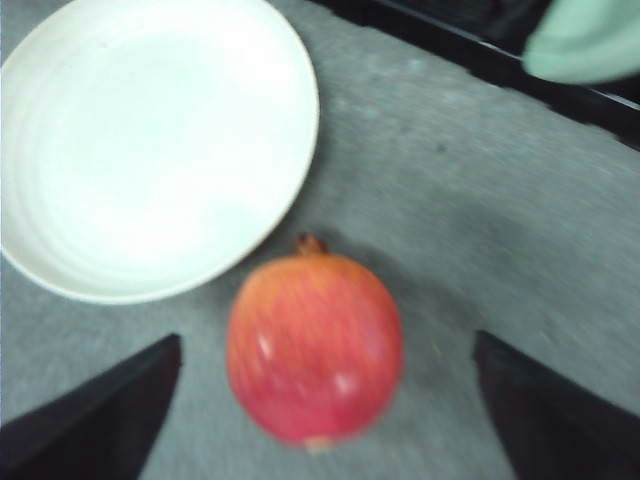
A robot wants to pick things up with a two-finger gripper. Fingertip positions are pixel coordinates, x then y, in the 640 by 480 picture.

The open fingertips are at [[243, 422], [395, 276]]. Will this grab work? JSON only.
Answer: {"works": true}

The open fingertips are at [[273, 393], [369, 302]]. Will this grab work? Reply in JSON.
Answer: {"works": false, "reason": "too_narrow"}

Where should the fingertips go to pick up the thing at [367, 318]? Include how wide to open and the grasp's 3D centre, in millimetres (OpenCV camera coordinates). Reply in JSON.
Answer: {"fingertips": [[294, 458], [339, 243]], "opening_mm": 90, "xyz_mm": [-4, 45, 192]}

